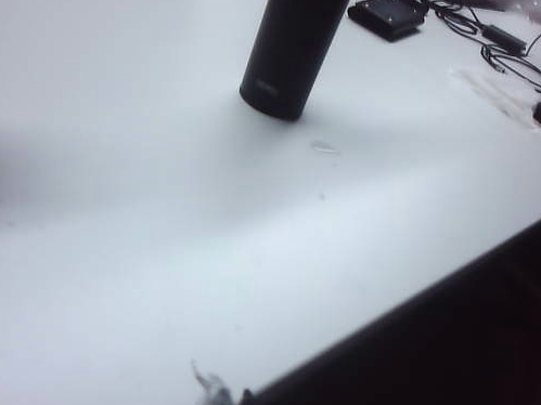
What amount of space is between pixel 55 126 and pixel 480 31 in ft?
3.259

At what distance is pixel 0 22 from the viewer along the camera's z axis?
41.9cm

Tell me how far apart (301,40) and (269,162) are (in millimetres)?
106

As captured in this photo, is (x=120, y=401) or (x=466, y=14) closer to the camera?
(x=120, y=401)

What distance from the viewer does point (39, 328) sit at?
226 millimetres

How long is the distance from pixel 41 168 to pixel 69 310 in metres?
0.108

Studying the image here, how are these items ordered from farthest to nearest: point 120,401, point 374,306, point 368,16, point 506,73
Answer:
1. point 506,73
2. point 368,16
3. point 374,306
4. point 120,401

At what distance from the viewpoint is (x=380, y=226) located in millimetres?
379

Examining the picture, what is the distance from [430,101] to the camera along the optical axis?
635mm

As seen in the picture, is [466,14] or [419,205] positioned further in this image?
[466,14]

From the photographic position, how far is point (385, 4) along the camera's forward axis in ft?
2.699

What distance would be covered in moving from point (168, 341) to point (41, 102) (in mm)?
211

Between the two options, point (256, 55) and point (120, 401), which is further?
point (256, 55)

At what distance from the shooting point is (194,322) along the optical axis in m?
0.256

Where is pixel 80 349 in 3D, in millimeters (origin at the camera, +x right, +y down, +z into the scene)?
(-86, 67, 225)

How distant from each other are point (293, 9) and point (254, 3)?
1.043 ft

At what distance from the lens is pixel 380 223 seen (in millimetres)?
383

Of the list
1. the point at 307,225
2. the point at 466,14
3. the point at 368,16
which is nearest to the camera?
the point at 307,225

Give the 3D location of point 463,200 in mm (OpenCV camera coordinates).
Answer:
(181, -1, 459)

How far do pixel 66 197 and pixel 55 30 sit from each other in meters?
0.218

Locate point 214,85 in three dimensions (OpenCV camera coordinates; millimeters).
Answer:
(-53, -110, 464)

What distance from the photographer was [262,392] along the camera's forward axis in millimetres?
240

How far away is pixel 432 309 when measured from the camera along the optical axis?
0.358 meters
